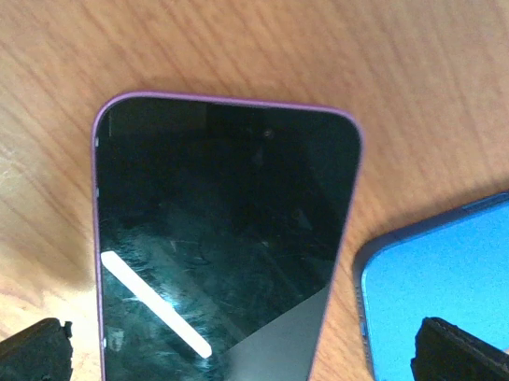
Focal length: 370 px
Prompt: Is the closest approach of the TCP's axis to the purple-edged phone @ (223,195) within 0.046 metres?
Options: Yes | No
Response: Yes

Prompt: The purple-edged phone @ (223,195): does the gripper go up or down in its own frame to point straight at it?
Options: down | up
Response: up

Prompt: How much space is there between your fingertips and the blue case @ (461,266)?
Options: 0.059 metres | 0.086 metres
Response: 0.086 metres

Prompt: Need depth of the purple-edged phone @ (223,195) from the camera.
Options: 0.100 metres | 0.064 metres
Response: 0.100 metres

